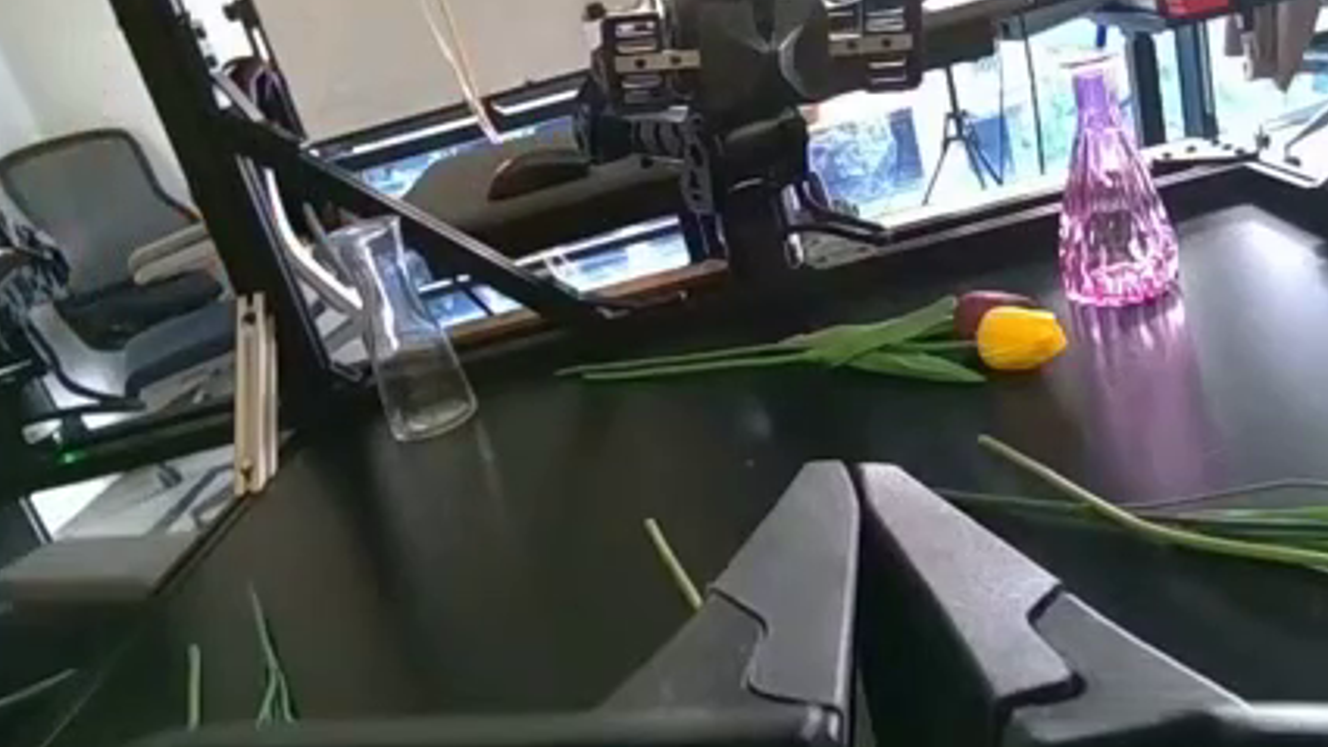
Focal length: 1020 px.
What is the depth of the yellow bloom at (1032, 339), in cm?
53.8
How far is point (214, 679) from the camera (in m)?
0.462
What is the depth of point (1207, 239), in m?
0.689
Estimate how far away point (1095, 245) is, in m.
0.610
